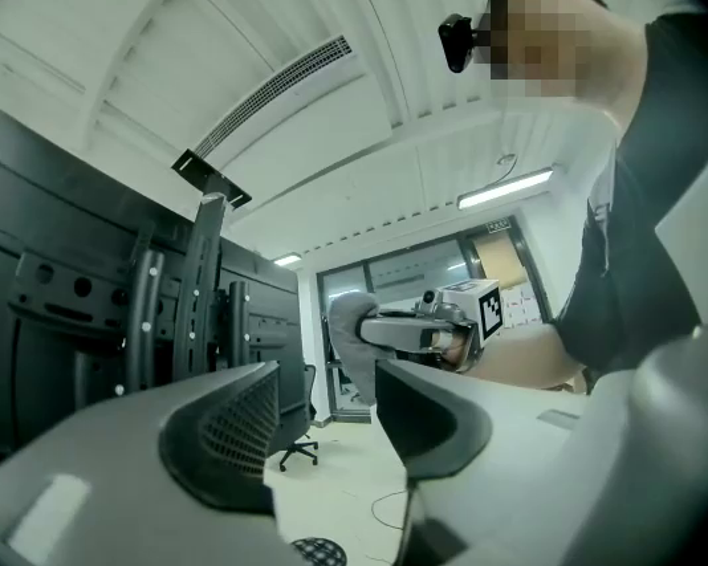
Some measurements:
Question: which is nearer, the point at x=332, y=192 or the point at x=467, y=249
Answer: the point at x=332, y=192

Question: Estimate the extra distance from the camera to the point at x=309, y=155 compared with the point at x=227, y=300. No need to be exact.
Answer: about 0.8 m

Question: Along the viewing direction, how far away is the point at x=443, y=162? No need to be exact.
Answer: about 1.9 m

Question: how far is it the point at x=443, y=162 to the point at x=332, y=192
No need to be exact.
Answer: about 1.3 m

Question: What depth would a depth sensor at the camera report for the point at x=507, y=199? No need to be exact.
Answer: about 2.5 m

